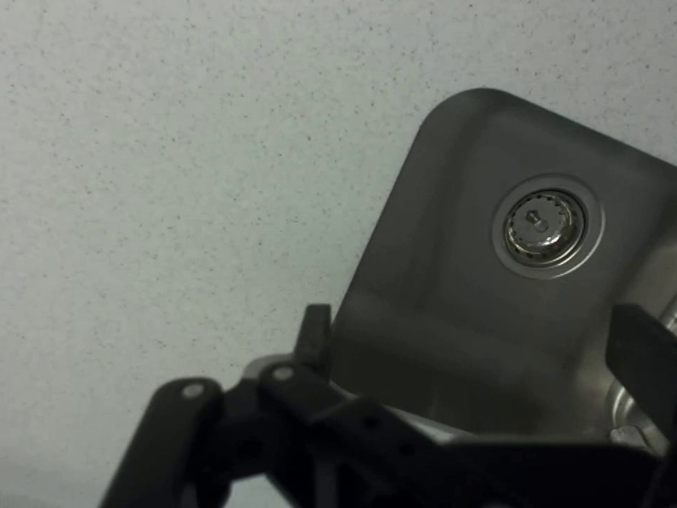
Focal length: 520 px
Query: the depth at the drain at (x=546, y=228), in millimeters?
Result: Roughly 536 mm.
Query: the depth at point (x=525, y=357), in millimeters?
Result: Roughly 583 mm.
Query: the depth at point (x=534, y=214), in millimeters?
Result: Roughly 526 mm.
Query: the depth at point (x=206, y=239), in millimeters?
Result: Roughly 380 mm.
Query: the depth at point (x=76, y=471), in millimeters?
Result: Roughly 473 mm.
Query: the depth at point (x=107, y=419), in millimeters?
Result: Roughly 448 mm.
